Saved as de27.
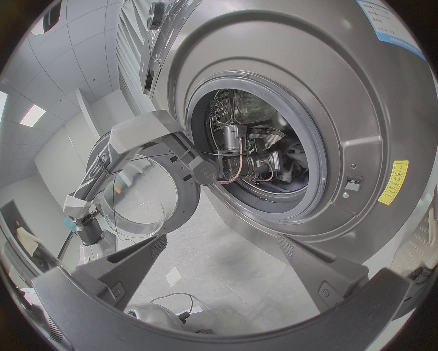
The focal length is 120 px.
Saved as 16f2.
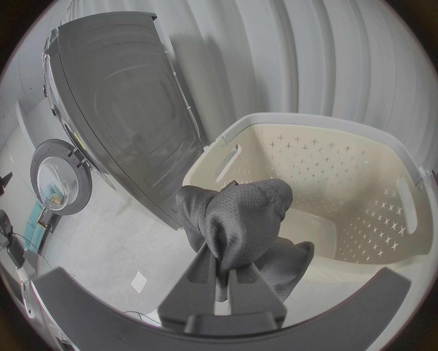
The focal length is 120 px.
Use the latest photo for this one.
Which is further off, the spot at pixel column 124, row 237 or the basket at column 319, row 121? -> The spot at pixel column 124, row 237 is farther.
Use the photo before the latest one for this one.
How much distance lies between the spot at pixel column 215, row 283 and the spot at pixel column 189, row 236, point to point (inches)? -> Best guess: 14.1 inches.
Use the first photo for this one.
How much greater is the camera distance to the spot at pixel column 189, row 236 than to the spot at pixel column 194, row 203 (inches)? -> 11.0 inches, approximately.
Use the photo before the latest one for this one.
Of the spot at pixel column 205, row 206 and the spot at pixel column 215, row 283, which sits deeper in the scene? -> The spot at pixel column 205, row 206 is the farther one.
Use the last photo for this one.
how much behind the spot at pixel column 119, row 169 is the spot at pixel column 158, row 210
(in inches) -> The gap is 4.9 inches.
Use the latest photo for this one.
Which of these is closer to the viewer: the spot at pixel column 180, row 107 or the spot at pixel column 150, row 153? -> The closer one is the spot at pixel column 150, row 153.
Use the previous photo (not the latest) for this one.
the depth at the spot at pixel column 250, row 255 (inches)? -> The depth is 18.9 inches.
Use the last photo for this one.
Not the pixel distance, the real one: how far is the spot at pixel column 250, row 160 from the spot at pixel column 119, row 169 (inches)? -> Somewhere around 14.0 inches.
